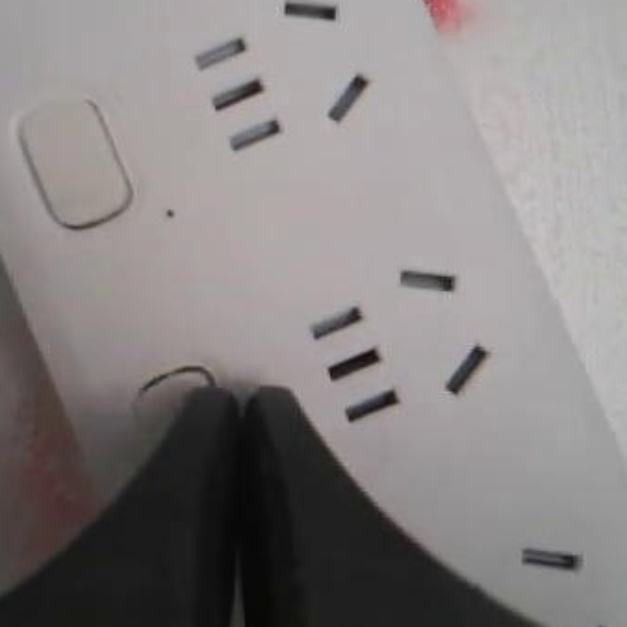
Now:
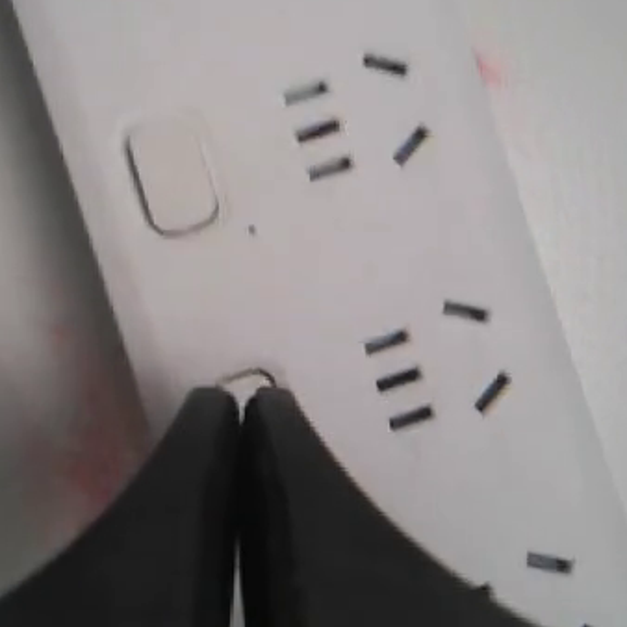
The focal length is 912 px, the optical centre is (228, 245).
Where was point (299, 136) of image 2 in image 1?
[217, 103]
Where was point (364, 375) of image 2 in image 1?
[313, 363]
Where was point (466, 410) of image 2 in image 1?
[437, 392]
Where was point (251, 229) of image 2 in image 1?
[170, 213]
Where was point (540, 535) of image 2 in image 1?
[540, 530]
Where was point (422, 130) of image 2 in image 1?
[360, 79]
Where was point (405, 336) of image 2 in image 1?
[358, 315]
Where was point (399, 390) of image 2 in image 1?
[356, 376]
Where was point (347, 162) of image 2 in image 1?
[275, 126]
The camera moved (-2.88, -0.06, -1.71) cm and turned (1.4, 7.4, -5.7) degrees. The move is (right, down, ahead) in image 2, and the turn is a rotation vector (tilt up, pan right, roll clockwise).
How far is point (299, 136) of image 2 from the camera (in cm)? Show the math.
In image 1: (217, 103)
Lens distortion: small
With the camera's turn undone = (217, 103) rotated by (-1.4, -7.4, 5.7) degrees = (112, 118)
Parallax in x = 112 - 299 = -187 px
Pixels from centre = 112 - 228 = -116 px
Depth = (focal length × move right - pixels from centre × move ahead) / parallax = (912 × (-2.88) - (-116) × (-1.71)) / (-187) = (-2626.56 - 198.36) / (-187) = -2824.92 / (-187) = 15.1 cm
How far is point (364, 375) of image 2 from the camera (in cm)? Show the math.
In image 1: (313, 363)
Lens distortion: small
With the camera's turn undone = (313, 363) rotated by (-1.4, -7.4, 5.7) degrees = (182, 387)
Parallax in x = 182 - 364 = -182 px
Pixels from centre = 182 - 228 = -46 px
Depth = (focal length × move right - pixels from centre × move ahead) / parallax = (912 × (-2.88) - (-46) × (-1.71)) / (-182) = (-2626.56 - 78.66) / (-182) = -2705.22 / (-182) = 14.9 cm
